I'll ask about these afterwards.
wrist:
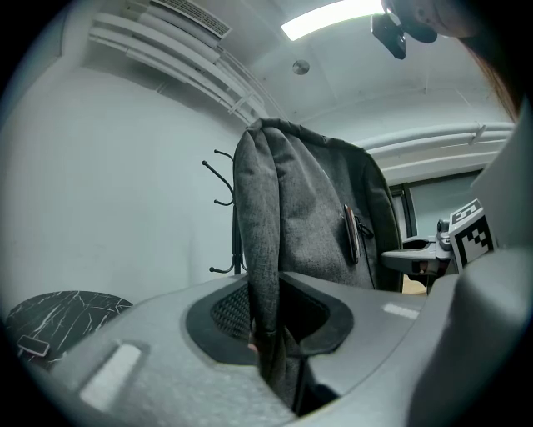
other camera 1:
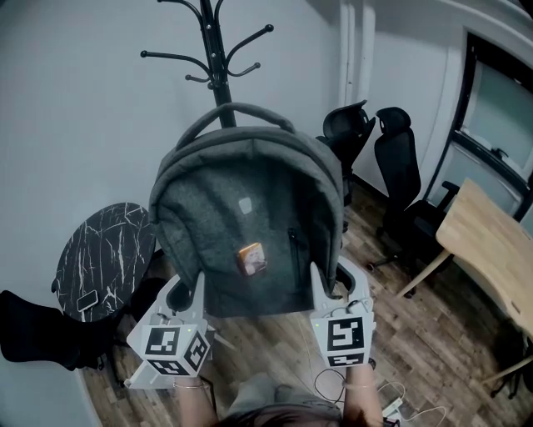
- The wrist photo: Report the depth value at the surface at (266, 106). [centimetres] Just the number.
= 154
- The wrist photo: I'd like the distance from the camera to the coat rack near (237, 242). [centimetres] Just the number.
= 54
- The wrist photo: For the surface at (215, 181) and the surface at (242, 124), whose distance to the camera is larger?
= surface at (242, 124)
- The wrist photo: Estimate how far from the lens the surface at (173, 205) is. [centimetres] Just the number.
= 94
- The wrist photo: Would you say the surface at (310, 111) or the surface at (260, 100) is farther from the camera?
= surface at (310, 111)
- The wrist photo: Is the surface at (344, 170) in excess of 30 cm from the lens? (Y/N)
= N
